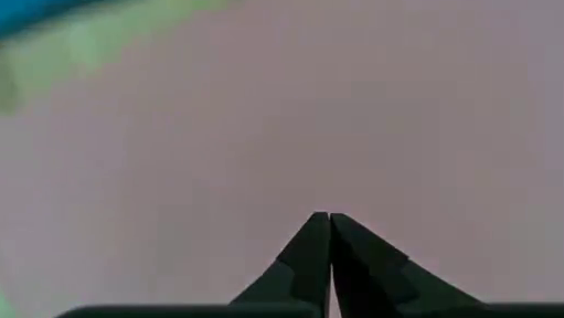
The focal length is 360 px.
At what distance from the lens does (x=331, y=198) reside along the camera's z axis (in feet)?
0.455

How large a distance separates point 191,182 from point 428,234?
0.095 meters

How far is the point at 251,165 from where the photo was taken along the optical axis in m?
0.139

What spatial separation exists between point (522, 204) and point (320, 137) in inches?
3.31

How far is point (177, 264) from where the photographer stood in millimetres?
142

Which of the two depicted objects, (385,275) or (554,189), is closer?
(385,275)

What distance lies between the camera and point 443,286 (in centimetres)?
6.2

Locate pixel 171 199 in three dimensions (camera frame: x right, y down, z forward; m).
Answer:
(-0.043, 0.016, 0.140)

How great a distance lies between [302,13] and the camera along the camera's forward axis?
0.445 ft

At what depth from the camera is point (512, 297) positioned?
0.136 m

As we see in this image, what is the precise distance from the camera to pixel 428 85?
0.443ft

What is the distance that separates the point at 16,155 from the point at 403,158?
14.4cm

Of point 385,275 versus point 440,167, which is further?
point 440,167

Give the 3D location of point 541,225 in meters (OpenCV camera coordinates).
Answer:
(0.103, 0.026, 0.135)

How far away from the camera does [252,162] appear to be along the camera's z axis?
139mm

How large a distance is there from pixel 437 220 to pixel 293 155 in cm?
6.3

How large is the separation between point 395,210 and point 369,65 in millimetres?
57

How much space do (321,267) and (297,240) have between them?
15 mm

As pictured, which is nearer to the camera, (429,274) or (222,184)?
(429,274)

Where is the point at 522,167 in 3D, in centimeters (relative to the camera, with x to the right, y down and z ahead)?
(9.4, 0.3, 13.5)

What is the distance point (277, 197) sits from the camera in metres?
0.139
